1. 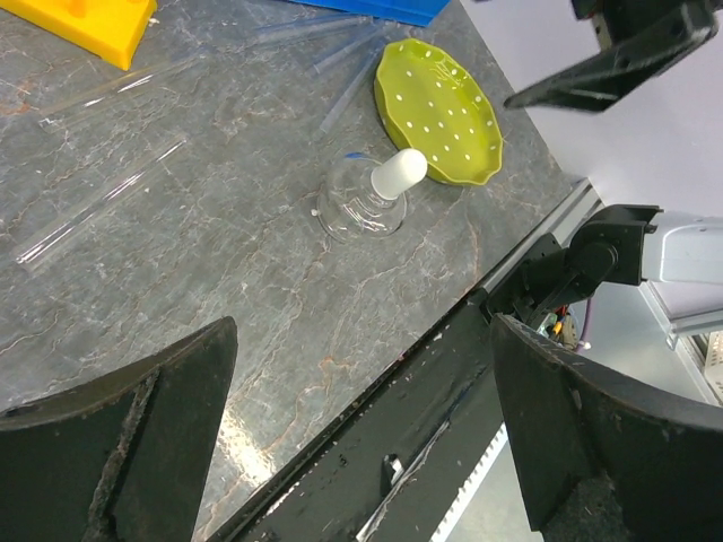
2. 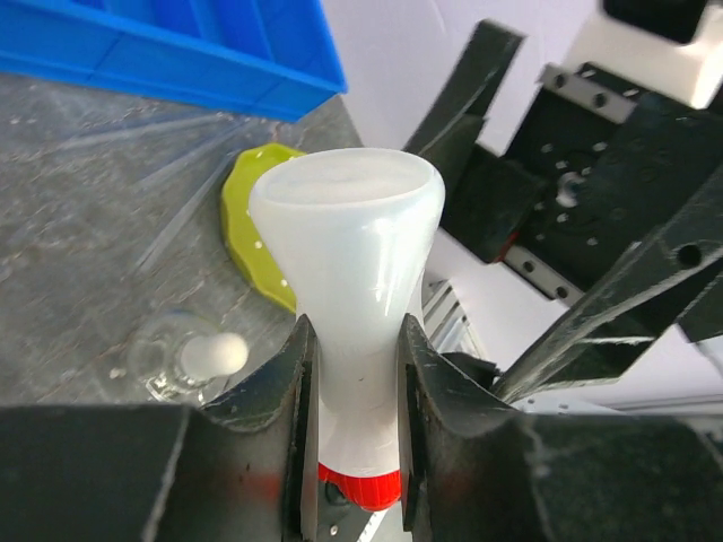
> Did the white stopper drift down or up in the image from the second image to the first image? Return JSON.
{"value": "up"}
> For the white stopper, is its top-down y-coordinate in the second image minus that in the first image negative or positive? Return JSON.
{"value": "positive"}
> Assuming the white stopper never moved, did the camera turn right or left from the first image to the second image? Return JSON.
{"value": "right"}
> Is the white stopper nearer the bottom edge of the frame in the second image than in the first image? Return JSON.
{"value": "yes"}
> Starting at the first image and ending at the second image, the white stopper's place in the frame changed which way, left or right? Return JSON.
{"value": "left"}
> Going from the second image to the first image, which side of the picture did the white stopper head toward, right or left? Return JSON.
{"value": "right"}
